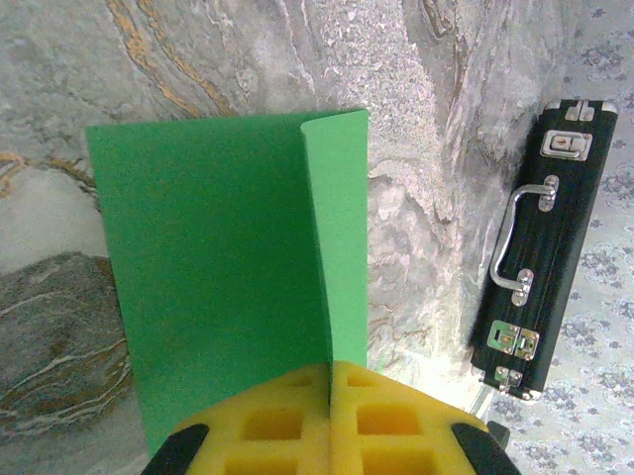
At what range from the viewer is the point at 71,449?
8.0 centimetres

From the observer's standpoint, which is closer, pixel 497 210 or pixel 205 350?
pixel 205 350

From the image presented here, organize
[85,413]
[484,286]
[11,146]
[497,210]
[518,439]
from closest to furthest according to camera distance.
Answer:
[11,146]
[85,413]
[497,210]
[484,286]
[518,439]

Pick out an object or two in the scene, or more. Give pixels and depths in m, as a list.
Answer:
- marble table (436, 371): 0.316 m

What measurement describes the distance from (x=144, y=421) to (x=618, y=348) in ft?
2.252

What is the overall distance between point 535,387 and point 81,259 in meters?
0.397

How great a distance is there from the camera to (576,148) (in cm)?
36.5

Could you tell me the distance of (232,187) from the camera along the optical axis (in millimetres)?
82

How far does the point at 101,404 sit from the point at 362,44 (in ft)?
0.412

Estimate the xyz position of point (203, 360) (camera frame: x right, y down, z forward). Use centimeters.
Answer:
(-2.8, 2.9, 9.2)

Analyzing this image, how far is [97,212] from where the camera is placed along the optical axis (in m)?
0.073

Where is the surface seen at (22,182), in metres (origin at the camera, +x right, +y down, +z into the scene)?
(-0.049, -0.009, 0.063)

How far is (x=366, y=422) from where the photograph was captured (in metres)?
0.072

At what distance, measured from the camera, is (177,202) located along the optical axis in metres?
0.078

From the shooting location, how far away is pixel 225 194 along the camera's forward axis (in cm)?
8.2

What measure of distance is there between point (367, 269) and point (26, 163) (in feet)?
0.410

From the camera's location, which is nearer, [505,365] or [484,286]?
[505,365]

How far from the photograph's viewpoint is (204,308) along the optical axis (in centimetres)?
8.7
